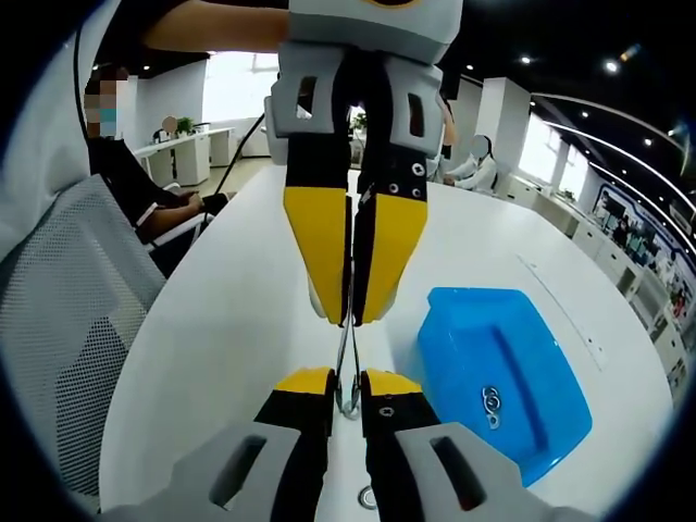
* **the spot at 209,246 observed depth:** 26.9 cm
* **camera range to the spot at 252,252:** 27.1 cm
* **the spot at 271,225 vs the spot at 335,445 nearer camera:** the spot at 335,445
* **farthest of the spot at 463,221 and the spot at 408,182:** the spot at 463,221
